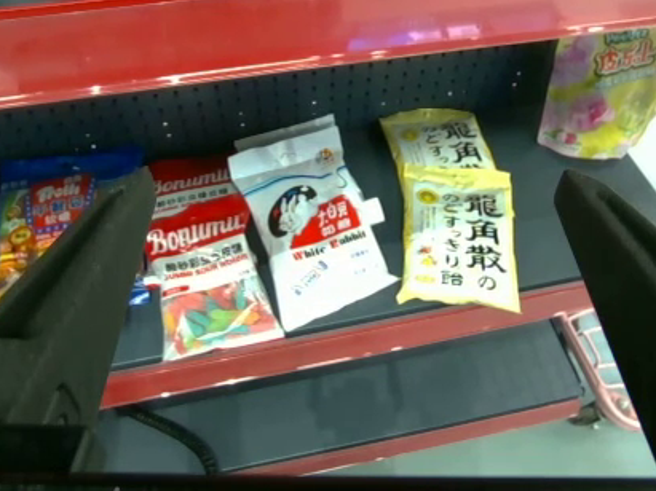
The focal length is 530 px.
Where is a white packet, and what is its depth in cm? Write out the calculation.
Pixel: (291, 174)
Opposite edges: (276, 142), (341, 306)
Span in the image = √((341 − 276)² + (306 − 142)²) = 176 px
Physical span ≈ 20.7 cm
Depth = focal length × physical span ÷ span in the image = 530 × 20.7 ÷ 176 = 62.3 cm
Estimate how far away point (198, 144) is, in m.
0.704
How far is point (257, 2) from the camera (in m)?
0.226
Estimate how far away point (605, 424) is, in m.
0.969
